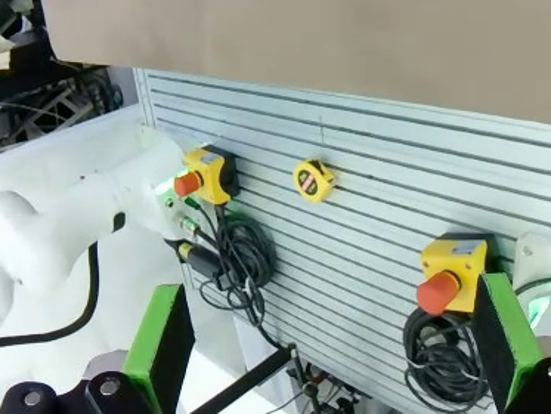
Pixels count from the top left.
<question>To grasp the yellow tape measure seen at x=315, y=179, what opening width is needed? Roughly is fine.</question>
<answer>61 millimetres</answer>
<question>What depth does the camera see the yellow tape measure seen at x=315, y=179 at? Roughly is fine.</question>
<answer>751 millimetres</answer>
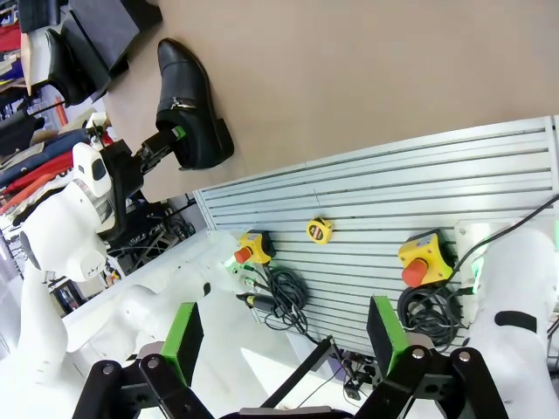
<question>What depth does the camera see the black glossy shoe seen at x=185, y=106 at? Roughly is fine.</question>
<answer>504 millimetres</answer>
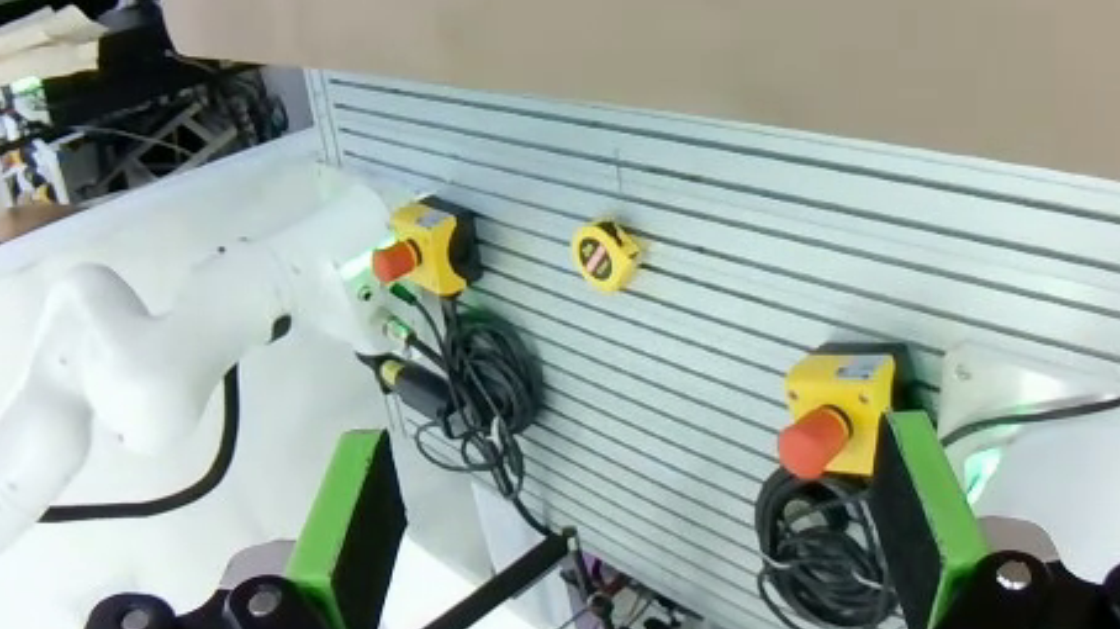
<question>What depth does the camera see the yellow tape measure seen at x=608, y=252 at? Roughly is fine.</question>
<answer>751 millimetres</answer>
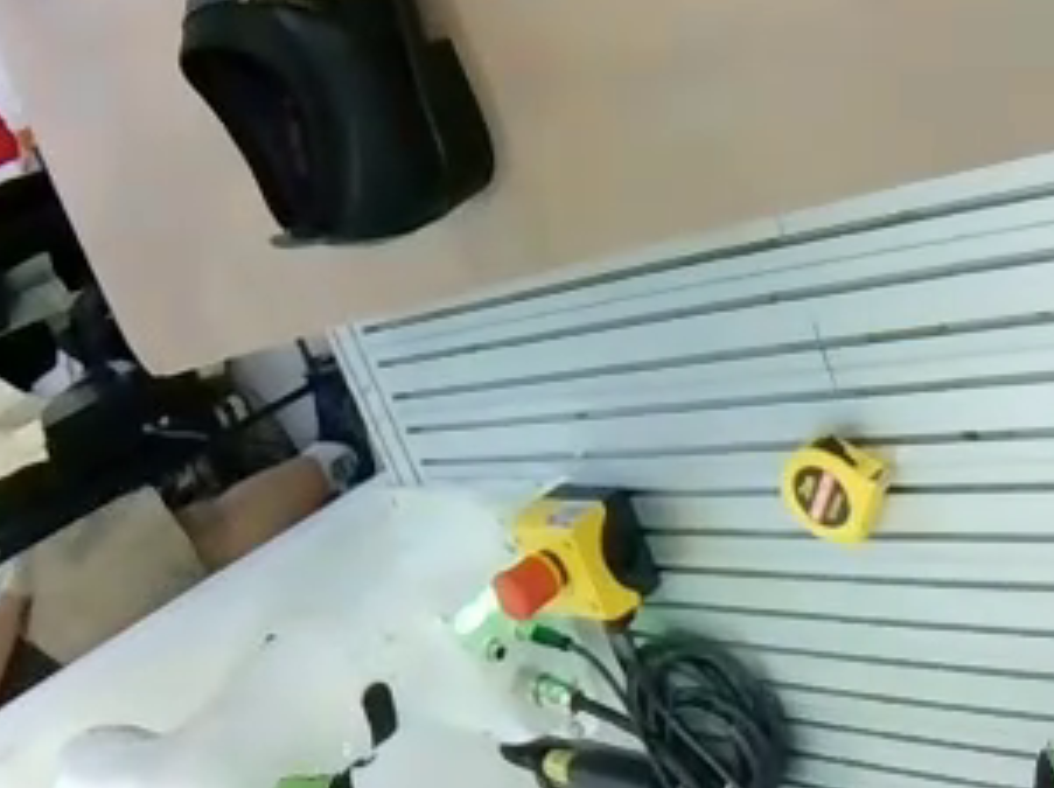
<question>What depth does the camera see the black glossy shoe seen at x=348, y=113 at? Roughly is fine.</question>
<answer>517 millimetres</answer>
